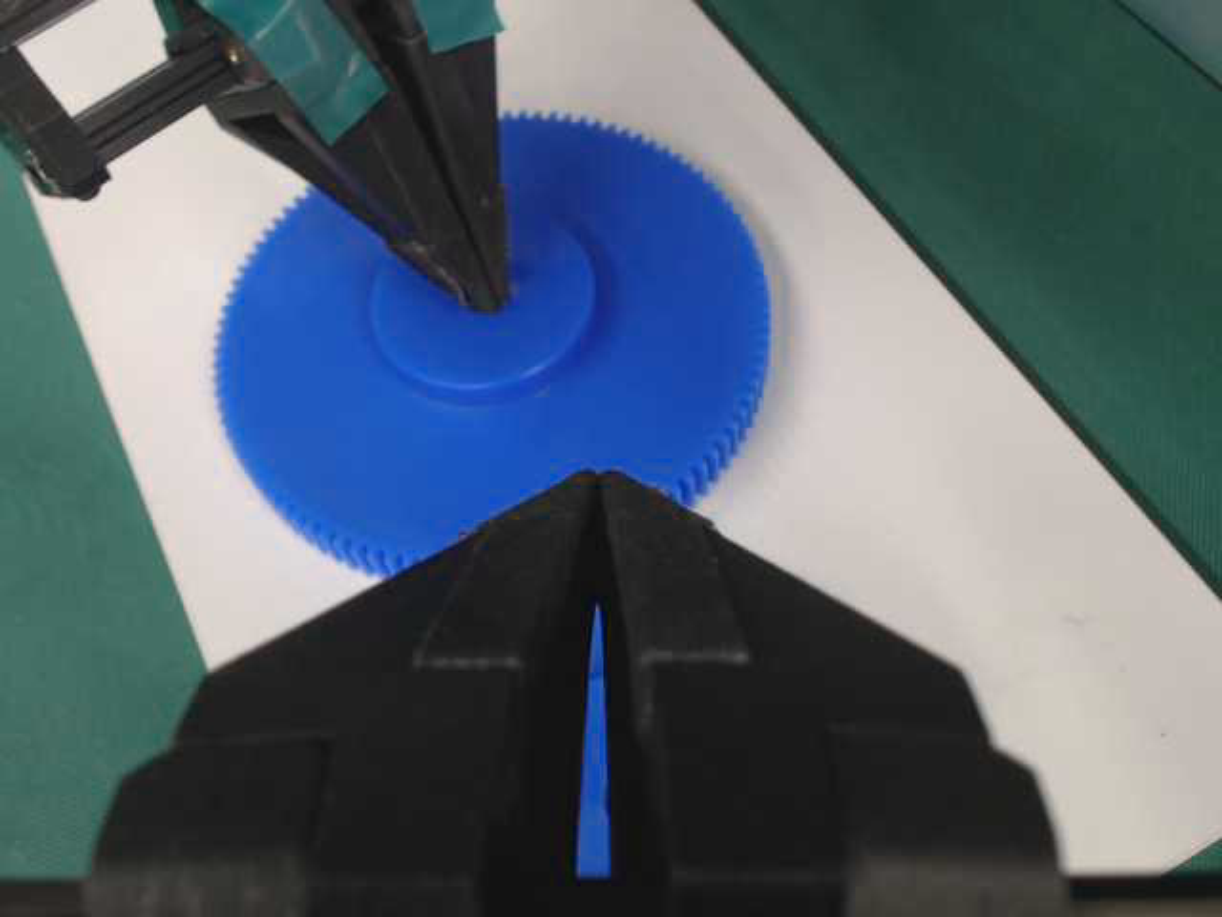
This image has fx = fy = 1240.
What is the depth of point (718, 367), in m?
0.317
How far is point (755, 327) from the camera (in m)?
0.322
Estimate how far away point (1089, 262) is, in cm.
35.4
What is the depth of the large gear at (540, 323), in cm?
32.8
